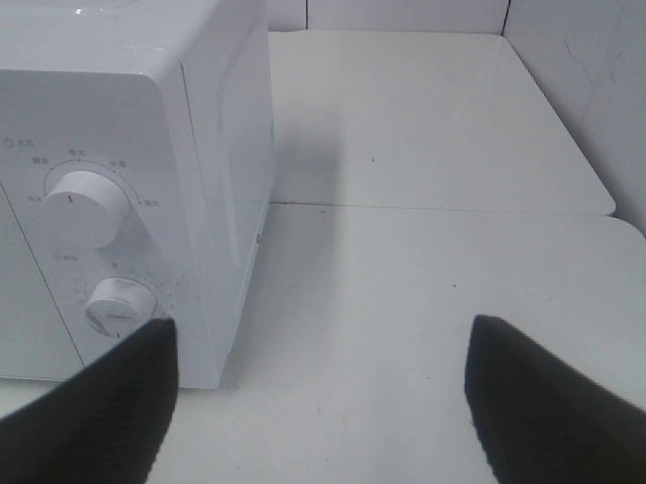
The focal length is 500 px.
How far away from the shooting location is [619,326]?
437 mm

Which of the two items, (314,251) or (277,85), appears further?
(277,85)

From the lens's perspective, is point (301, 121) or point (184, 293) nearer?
point (184, 293)

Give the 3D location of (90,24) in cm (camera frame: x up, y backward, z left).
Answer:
(10.6, -27.2, 12.4)

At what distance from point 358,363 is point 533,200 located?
31.0cm

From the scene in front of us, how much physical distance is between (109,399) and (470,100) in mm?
787

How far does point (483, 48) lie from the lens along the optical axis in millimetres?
967

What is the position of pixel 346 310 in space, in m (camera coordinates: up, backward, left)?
(-0.078, -0.446, -0.021)

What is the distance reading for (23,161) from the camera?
24.9cm

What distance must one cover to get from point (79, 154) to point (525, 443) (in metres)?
0.228

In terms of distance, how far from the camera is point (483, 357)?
0.363 feet

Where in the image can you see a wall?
(596, 90)

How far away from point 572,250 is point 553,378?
47.5 centimetres

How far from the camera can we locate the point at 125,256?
0.284m

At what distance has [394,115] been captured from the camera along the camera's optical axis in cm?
74.8

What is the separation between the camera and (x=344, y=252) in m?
0.506

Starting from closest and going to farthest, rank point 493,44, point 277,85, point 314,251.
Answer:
point 314,251
point 277,85
point 493,44

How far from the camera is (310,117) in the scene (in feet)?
2.422
